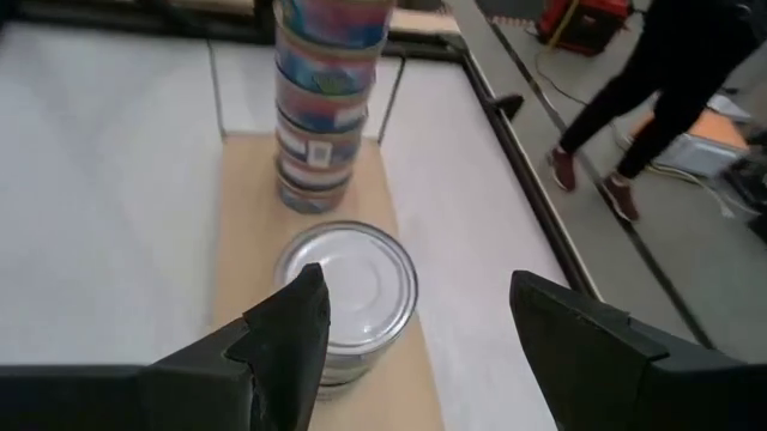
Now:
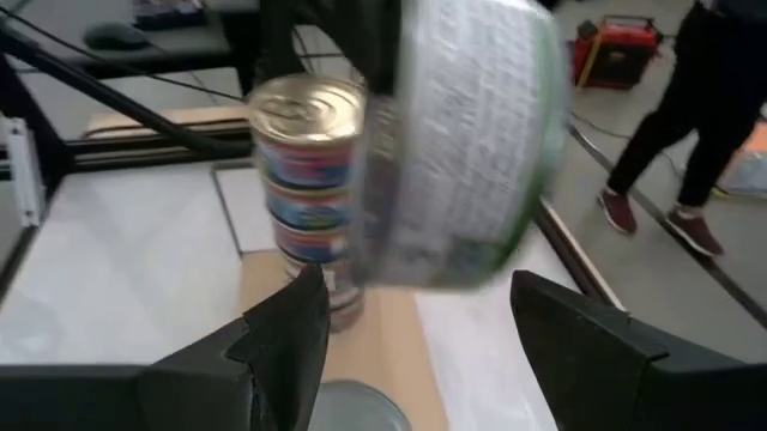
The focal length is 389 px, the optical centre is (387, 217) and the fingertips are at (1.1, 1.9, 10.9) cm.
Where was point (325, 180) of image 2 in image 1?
[350, 40]
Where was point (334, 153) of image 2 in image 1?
[370, 9]
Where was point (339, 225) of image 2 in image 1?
[351, 94]
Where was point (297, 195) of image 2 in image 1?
[317, 53]
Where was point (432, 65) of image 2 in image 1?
out of view
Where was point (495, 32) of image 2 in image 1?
out of view
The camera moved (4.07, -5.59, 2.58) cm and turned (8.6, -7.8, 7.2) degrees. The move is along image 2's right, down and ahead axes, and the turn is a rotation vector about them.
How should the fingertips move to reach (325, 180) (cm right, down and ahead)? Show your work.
In image 1: (350, 40)
Lens distortion: small
With the camera's turn undone = (350, 40) rotated by (-8.6, 7.8, -7.2) degrees = (387, 110)
Shift in y = 110 - 180 = -70 px
Pixels from centre = 110 - 217 = -107 px
Depth = (focal length × move down - pixels from centre × move ahead) / shift = (389 × (-5.59) - (-107) × 2.58) / (-70) = (-2174.51 - (-276.06)) / (-70) = -1898.45 / (-70) = 27.1 cm
Right of the camera = (x - centre x) × depth / focal length = (325 - 387) × 27.1 / 389 = -4.3 cm
Down from the camera = (y - centre y) × depth / focal length = (180 - 217) × 27.1 / 389 = -2.6 cm
From the fingertips = (right, down, depth) - fingertips = (-4.3, -2.6, 27.1) - (1.1, 1.9, 10.9) = (-5.4, -4.5, 16.2) cm
Would closing now pinch that exact spot? no
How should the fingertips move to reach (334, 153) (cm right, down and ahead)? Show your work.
In image 1: (370, 9)
Lens distortion: small
With the camera's turn undone = (370, 9) rotated by (-8.6, 7.8, -7.2) degrees = (402, 79)
Shift in y = 79 - 153 = -74 px
Pixels from centre = 79 - 217 = -138 px
Depth = (focal length × move down - pixels from centre × move ahead) / shift = (389 × (-5.59) - (-138) × 2.58) / (-74) = (-2174.51 - (-356.04)) / (-74) = -1818.47 / (-74) = 24.6 cm
Right of the camera = (x - centre x) × depth / focal length = (334 - 387) × 24.6 / 389 = -3.4 cm
Down from the camera = (y - centre y) × depth / focal length = (153 - 217) × 24.6 / 389 = -4.0 cm
From the fingertips = (right, down, depth) - fingertips = (-3.4, -4.0, 24.6) - (1.1, 1.9, 10.9) = (-4.5, -5.9, 13.7) cm
Would closing now pinch that exact spot? no
